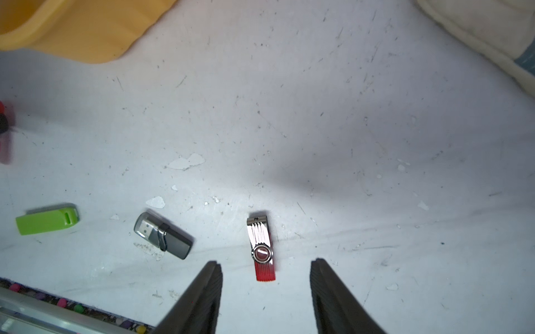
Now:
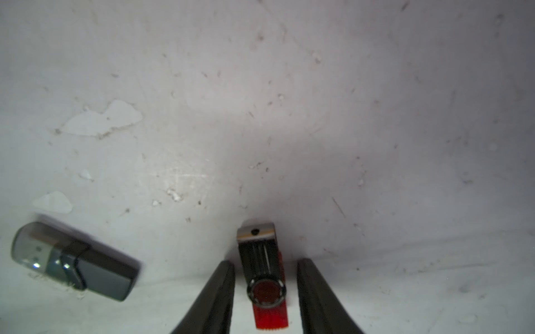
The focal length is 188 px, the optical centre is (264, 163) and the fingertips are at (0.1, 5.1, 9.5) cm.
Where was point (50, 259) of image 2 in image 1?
[152, 232]
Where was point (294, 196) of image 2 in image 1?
[277, 201]
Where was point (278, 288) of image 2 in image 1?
[269, 252]
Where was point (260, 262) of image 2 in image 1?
[259, 235]
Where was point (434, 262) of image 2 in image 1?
[361, 244]
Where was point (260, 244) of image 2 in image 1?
[259, 224]
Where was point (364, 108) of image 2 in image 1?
[308, 157]
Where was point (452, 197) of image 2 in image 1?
[362, 203]
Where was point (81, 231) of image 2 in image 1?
[166, 218]
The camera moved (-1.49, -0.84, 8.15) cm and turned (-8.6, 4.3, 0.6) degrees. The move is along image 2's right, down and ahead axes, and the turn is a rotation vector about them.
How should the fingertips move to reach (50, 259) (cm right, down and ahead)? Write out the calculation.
Match in image 1: (152, 232)
Lens distortion: small
Corrected for the turn = (152, 232) rotated by (8.6, -4.3, -0.6) degrees = (138, 205)
Disparity in x = 138 - 50 = 88 px
Pixels from centre = 138 - 264 = -126 px
Depth = (focal length * move right - pixels from centre * move ahead) / disparity = (188 * (-1.49) - (-126) * 8.15) / 88 = (-280.12 - (-1026.9)) / 88 = 746.78 / 88 = 8.5 cm
Right of the camera ~ -9.8 cm
Down from the camera ~ 4.1 cm
Offset = (right, down, depth) - fingertips = (-9.8, 4.1, 8.5) - (0.1, 5.1, 9.5) = (-9.9, -1.0, -1.0) cm
Would the fingertips close on that exact spot? no
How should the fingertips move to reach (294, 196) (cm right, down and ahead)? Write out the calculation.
Match in image 1: (277, 201)
Lens distortion: small
Corrected for the turn = (277, 201) rotated by (8.6, -4.3, -0.6) degrees = (263, 172)
Disparity in x = 263 - 294 = -31 px
Pixels from centre = 263 - 264 = -1 px
Depth = (focal length * move right - pixels from centre * move ahead) / disparity = (188 * (-1.49) - (-1) * 8.15) / (-31) = (-280.12 - (-8.15)) / (-31) = -271.97 / (-31) = 8.8 cm
Right of the camera = (x - centre x) * depth / focal length = (294 - 264) * 8.8 / 188 = 1.4 cm
Down from the camera = (y - centre y) * depth / focal length = (196 - 163) * 8.8 / 188 = 1.5 cm
Offset = (right, down, depth) - fingertips = (1.4, 1.5, 8.8) - (0.1, 5.1, 9.5) = (1.3, -3.6, -0.7) cm
Would the fingertips close on that exact spot? no
